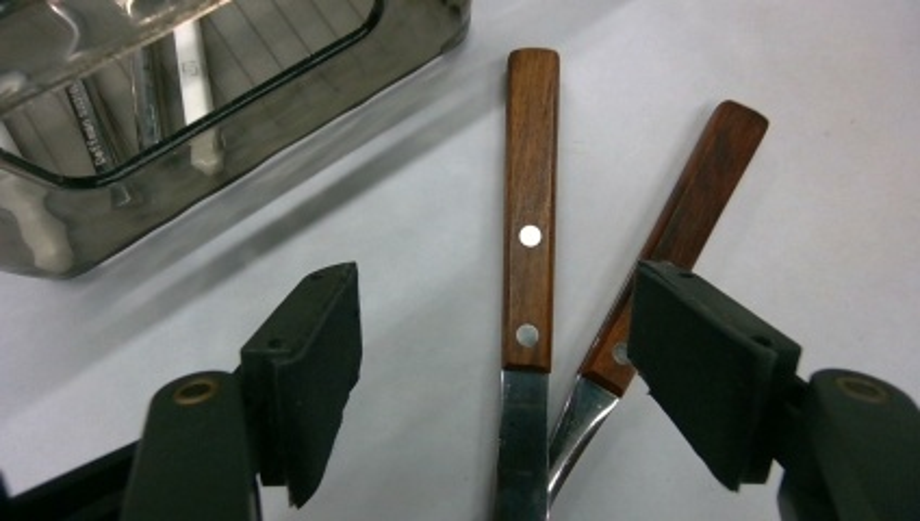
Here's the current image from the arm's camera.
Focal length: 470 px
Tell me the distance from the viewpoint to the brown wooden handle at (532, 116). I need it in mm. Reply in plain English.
The range from the camera to the brown wooden handle at (532, 116) is 141 mm.
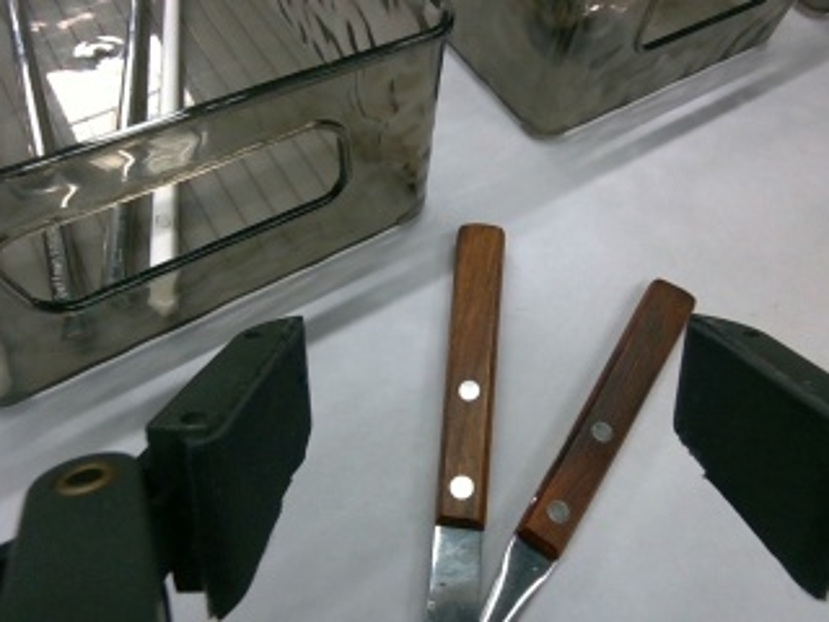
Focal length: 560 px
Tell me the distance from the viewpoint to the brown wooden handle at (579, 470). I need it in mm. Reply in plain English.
The range from the camera to the brown wooden handle at (579, 470) is 156 mm.
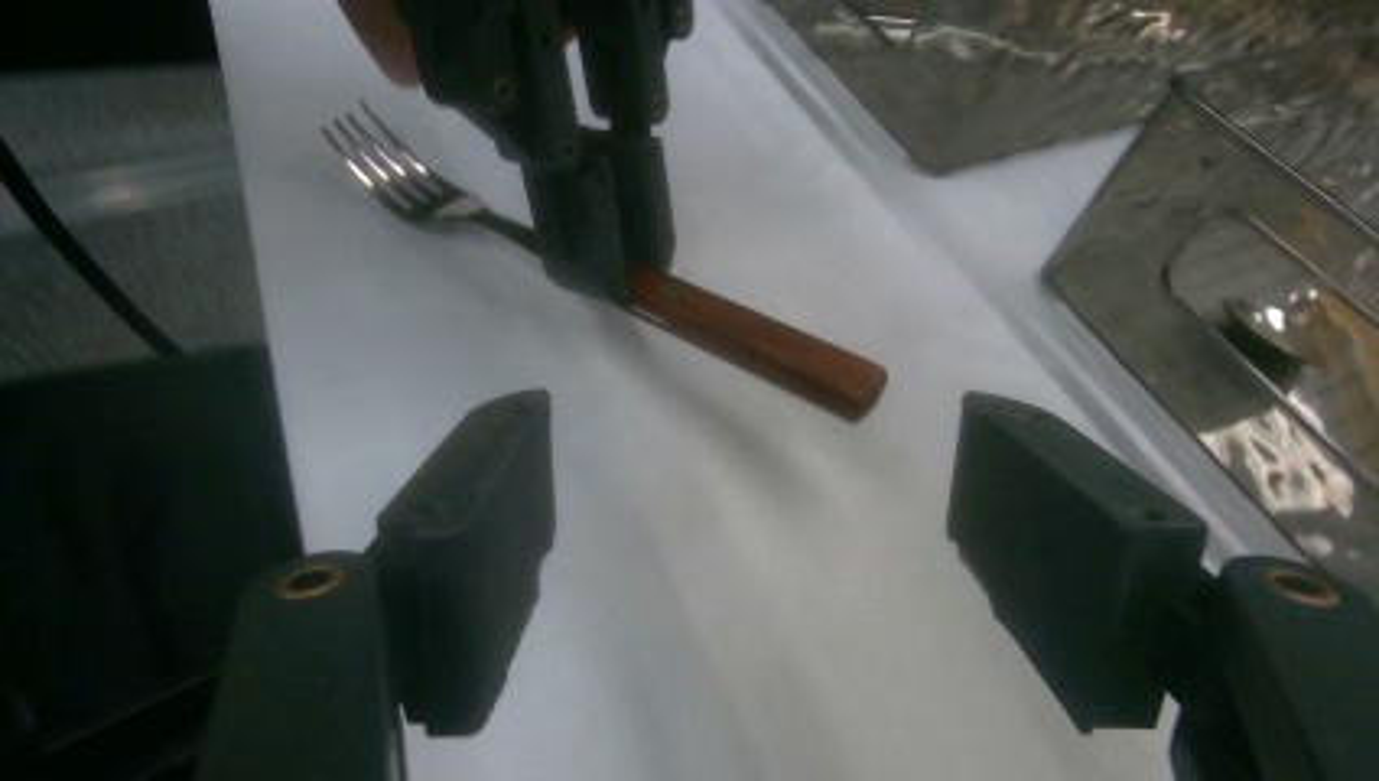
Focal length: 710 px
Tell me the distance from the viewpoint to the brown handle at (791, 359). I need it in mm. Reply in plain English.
The range from the camera to the brown handle at (791, 359) is 175 mm.
